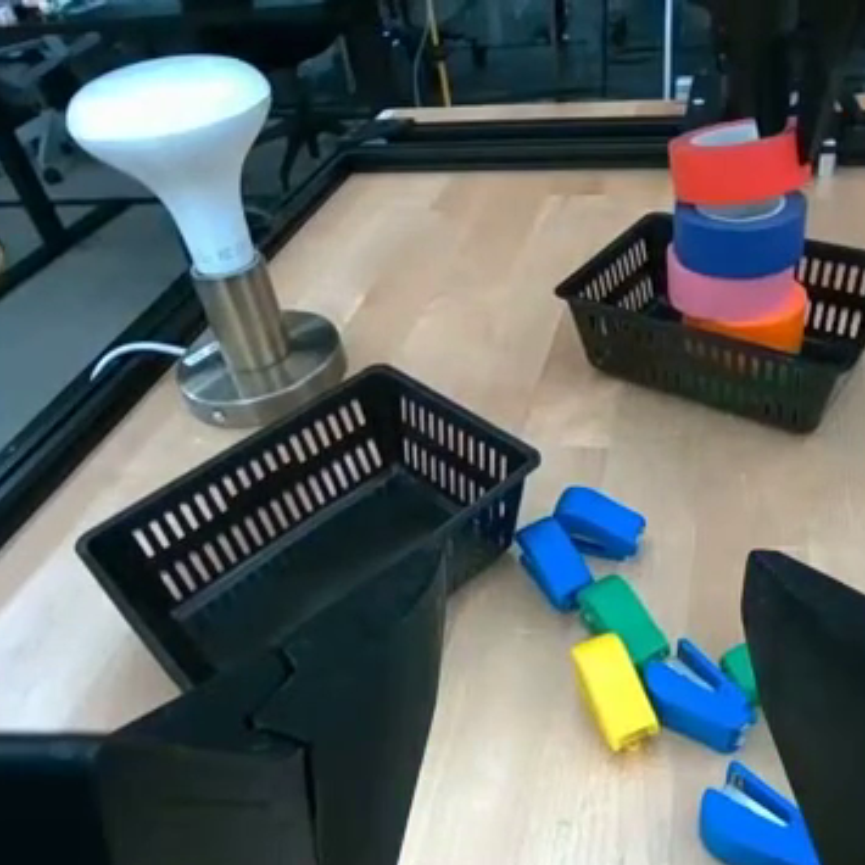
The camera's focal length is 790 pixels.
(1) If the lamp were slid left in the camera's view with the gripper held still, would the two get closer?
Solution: No.
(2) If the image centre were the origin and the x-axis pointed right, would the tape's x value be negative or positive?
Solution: Positive.
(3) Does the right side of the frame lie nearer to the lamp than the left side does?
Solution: No.
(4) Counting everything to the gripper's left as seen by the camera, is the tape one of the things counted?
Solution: No.
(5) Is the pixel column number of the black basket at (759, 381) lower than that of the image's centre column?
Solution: No.
